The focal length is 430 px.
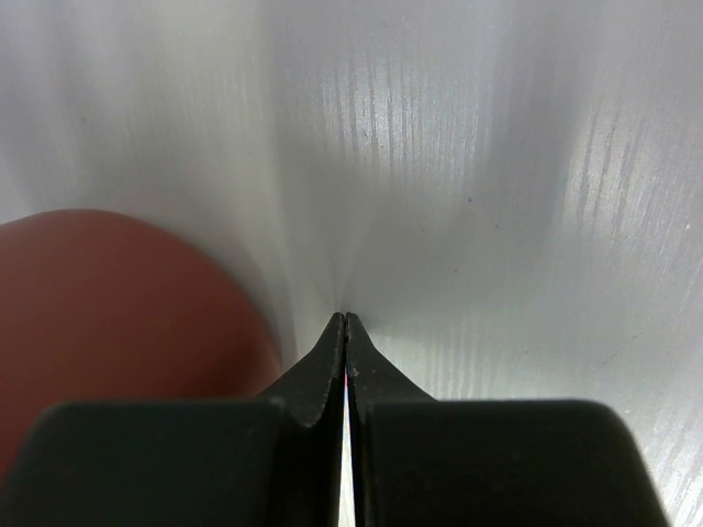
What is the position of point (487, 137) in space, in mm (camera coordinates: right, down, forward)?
(35, -32, 108)

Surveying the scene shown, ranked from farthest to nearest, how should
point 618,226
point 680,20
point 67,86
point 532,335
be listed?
point 67,86
point 532,335
point 618,226
point 680,20

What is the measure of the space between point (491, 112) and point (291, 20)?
5.8cm

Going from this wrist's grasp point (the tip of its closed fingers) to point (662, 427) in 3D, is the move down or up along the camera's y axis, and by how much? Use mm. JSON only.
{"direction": "down", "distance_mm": 27}

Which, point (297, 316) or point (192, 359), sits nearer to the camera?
point (192, 359)

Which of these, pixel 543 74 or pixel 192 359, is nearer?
pixel 543 74

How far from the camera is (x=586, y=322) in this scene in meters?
0.12

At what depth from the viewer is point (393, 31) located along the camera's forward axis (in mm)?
105

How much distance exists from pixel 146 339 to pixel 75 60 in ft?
0.33

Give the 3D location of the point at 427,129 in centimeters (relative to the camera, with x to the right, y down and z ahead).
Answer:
(2.1, -3.6, 11.3)

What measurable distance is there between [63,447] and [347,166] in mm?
104

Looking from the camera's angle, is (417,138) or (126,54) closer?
(417,138)

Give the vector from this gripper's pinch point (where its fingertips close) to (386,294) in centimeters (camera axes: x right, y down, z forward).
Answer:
(1.4, -1.1, -1.0)

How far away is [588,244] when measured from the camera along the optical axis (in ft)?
0.36

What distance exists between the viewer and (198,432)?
0.03 metres

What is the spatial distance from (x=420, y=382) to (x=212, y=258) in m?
0.09

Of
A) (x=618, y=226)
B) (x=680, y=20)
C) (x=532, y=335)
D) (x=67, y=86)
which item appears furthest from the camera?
(x=67, y=86)

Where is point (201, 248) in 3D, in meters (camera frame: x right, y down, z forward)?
(-0.055, -0.006, 0.158)

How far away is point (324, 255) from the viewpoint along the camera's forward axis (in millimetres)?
141

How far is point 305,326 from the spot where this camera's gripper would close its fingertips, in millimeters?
16

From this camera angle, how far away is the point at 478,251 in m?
0.12

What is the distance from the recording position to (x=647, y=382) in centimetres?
12.1

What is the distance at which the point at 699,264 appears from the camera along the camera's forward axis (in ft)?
0.34

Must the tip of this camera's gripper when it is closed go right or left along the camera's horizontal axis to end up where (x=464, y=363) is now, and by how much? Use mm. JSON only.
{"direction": "right", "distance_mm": 39}

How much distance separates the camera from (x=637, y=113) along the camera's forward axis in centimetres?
9.5

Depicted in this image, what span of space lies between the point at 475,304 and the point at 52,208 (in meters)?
0.17

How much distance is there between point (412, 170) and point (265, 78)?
0.163 ft
